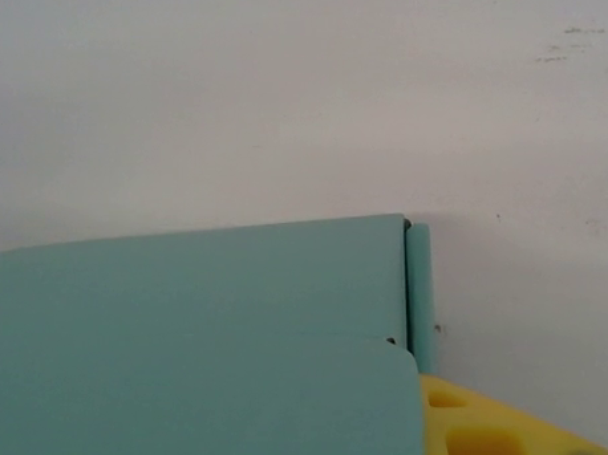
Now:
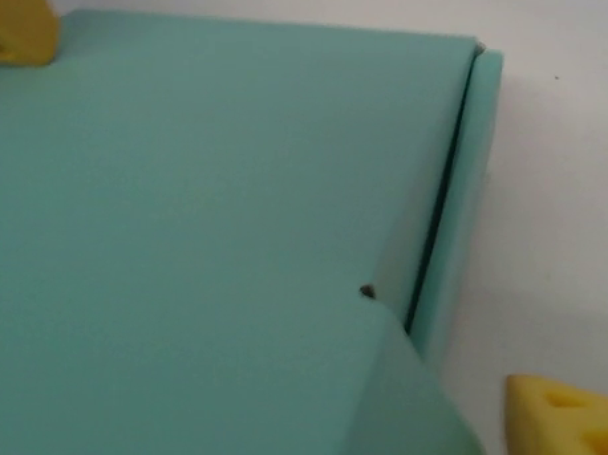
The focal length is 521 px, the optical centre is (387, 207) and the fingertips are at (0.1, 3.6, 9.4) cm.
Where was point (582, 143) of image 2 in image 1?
[529, 281]
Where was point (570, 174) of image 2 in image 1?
[521, 314]
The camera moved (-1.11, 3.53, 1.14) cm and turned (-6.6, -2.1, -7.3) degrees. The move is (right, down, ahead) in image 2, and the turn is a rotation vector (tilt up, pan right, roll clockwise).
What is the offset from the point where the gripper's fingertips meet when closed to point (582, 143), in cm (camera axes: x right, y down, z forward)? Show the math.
Match in image 1: (529, 281)
Lens distortion: small
Corrected for the turn = (529, 281) rotated by (6.6, 2.1, 7.3) degrees = (541, 240)
Parallax in y = 240 - 143 = 97 px
Pixels from centre = 240 - 207 = 33 px
Depth = (focal length · move down - pixels from centre · move ahead) / parallax = (521 · 3.53 - 33 · 1.14) / 97 = (1839.13 - 37.62) / 97 = 1801.51 / 97 = 18.6 cm
Right of the camera = (x - centre x) · depth / focal length = (582 - 387) · 18.6 / 521 = 7.0 cm
Down from the camera = (y - centre y) · depth / focal length = (143 - 207) · 18.6 / 521 = -2.3 cm
From the fingertips = (right, down, depth) - fingertips = (7.0, -2.3, 18.6) - (0.1, 3.6, 9.4) = (6.9, -5.9, 9.2) cm
If I closed now, would that point be between the fingertips? no
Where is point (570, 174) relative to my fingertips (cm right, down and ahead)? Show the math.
Match in image 1: (521, 314)
Lens distortion: small
Corrected for the turn = (521, 314) rotated by (6.6, 2.1, 7.3) degrees = (528, 271)
Parallax in y = 271 - 174 = 97 px
Pixels from centre = 271 - 207 = 64 px
Depth = (focal length · move down - pixels from centre · move ahead) / parallax = (521 · 3.53 - 64 · 1.14) / 97 = (1839.13 - 72.96) / 97 = 1766.17 / 97 = 18.2 cm
Right of the camera = (x - centre x) · depth / focal length = (570 - 387) · 18.2 / 521 = 6.4 cm
Down from the camera = (y - centre y) · depth / focal length = (174 - 207) · 18.2 / 521 = -1.2 cm
From the fingertips = (right, down, depth) - fingertips = (6.4, -1.2, 18.2) - (0.1, 3.6, 9.4) = (6.3, -4.8, 8.8) cm
If I closed now, would that point be between the fingertips? no
